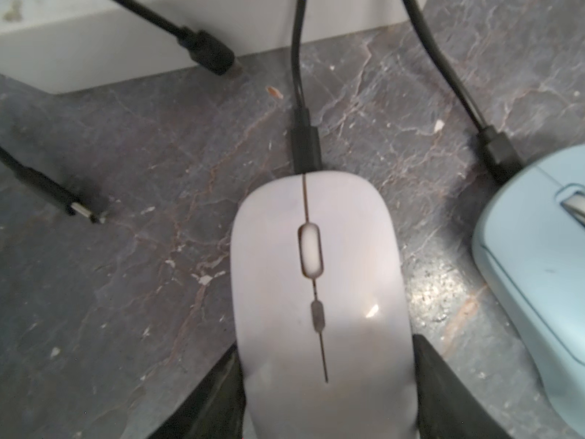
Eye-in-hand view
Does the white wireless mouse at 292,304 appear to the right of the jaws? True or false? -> false
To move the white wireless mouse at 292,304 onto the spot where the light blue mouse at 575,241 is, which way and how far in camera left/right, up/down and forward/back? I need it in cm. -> right: 8.3 centimetres, up: 1.8 centimetres, back: 0.2 centimetres
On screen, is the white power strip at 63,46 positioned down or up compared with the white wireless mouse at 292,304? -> up
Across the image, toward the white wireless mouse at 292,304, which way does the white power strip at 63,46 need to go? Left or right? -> right
